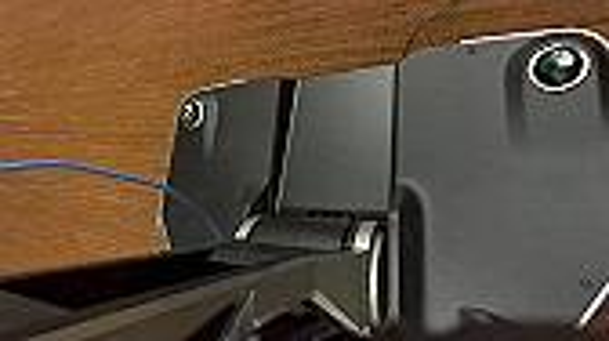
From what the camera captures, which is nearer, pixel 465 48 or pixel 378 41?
pixel 465 48

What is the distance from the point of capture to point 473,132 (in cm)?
39.6

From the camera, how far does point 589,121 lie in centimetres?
34.8

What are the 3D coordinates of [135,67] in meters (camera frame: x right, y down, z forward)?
(-0.550, -0.339, 1.073)

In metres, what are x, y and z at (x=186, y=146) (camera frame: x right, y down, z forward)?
(-0.213, -0.043, 0.596)

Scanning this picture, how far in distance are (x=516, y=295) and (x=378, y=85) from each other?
326mm

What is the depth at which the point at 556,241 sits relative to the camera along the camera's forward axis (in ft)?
1.166

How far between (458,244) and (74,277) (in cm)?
36.7

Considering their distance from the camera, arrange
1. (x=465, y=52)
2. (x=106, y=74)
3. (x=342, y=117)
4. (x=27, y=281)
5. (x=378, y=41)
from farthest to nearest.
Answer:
(x=106, y=74), (x=378, y=41), (x=342, y=117), (x=465, y=52), (x=27, y=281)

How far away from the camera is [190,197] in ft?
1.870

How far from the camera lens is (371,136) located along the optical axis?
481 millimetres

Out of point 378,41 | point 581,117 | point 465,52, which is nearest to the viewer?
point 581,117

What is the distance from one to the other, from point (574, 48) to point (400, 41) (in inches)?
15.05

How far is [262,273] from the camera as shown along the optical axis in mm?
222

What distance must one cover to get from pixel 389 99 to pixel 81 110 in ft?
3.749

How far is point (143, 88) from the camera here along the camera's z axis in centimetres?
104.2

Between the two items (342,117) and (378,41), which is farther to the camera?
(378,41)

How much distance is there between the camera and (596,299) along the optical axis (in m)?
0.332

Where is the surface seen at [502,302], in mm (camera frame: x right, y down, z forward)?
(218, 146, 360)

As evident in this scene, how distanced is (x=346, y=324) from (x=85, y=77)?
128.9 centimetres

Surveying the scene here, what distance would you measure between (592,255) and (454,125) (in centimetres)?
19.8

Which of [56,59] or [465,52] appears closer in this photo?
[465,52]

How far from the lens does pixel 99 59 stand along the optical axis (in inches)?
45.61
